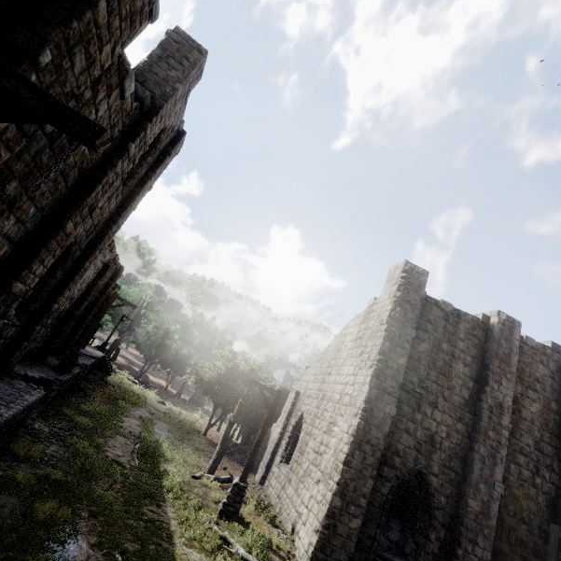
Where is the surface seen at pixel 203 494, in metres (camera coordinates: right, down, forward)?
(-3.13, 8.76, 12.17)

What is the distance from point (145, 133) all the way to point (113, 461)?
11441mm

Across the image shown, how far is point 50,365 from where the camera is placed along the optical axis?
15.7 meters

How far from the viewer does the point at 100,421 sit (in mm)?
14546

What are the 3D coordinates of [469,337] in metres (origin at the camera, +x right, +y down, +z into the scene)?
(8.69, 2.63, 13.87)

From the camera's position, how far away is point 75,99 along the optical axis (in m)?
5.90

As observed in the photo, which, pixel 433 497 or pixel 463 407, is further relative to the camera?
pixel 463 407

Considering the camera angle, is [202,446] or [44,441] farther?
[202,446]

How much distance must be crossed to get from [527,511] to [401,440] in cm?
582

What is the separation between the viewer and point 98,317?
16.6 m

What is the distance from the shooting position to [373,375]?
1199 cm

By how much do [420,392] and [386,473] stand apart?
11.1 feet

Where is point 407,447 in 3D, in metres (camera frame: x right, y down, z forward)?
(4.98, 6.57, 11.82)

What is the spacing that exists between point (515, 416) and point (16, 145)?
18.6 meters

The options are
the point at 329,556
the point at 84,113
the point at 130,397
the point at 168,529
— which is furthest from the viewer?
the point at 130,397

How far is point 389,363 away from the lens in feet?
40.3

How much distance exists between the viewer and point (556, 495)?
12517mm

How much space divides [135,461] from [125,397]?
14.6 m

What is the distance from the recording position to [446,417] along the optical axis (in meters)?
12.5

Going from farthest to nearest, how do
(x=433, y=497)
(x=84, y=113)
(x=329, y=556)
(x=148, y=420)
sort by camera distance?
1. (x=148, y=420)
2. (x=433, y=497)
3. (x=329, y=556)
4. (x=84, y=113)

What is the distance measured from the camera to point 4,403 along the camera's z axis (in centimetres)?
843

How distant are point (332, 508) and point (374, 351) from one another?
5.80m

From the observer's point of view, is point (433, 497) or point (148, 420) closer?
point (433, 497)
